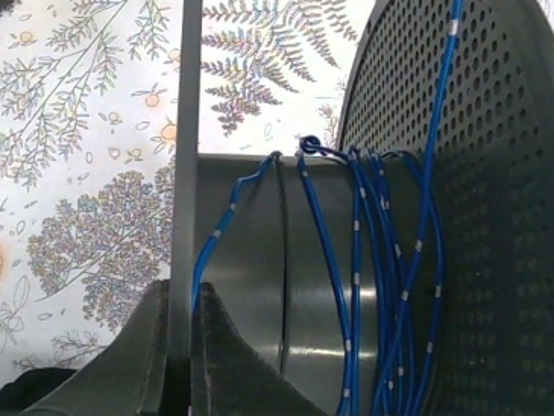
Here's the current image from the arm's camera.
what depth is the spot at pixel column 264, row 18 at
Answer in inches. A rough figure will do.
about 17 in
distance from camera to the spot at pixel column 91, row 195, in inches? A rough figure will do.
about 15 in
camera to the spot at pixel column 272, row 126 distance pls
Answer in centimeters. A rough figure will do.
about 41 cm
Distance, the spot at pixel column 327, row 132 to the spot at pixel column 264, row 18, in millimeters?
about 86 mm
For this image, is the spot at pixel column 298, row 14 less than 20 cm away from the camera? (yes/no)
no
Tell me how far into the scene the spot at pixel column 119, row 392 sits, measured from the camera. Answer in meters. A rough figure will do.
about 0.08 m
